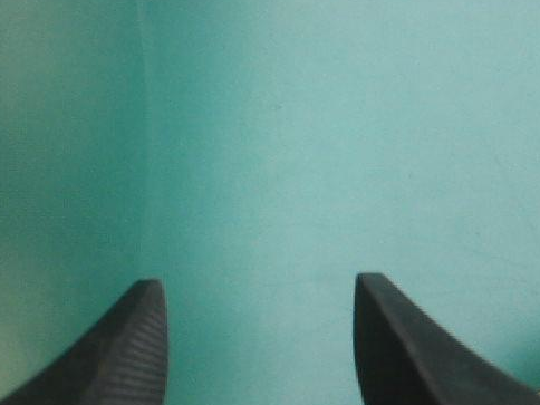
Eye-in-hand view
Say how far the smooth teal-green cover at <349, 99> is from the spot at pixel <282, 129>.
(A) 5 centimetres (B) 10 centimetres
A
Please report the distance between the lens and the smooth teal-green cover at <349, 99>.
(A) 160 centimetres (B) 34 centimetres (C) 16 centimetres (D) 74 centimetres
B
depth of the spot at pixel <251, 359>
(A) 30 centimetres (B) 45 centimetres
A
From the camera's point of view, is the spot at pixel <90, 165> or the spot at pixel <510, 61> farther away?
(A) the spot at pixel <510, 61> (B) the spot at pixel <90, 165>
A
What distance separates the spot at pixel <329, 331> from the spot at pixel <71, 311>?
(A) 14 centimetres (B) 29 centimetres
A
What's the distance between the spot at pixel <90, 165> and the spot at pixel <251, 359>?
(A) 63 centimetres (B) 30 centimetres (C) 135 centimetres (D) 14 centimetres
D
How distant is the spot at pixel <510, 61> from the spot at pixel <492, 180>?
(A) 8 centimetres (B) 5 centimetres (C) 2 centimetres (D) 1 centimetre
A
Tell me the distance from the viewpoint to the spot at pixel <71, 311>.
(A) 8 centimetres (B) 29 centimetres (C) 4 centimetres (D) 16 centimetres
B
